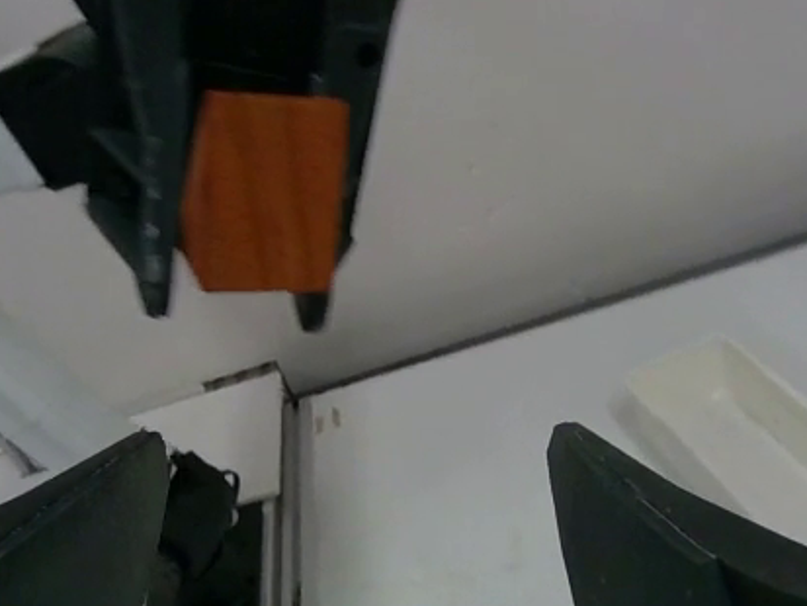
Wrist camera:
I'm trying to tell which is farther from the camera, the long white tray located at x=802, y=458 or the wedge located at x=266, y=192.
The long white tray
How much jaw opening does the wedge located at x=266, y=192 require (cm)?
3.4 centimeters
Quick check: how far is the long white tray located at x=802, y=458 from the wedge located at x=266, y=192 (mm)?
554 millimeters
